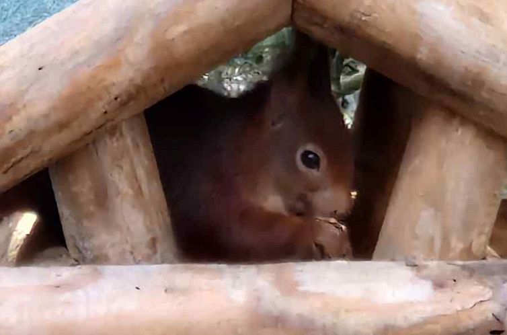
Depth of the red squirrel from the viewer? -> ~60.0 cm
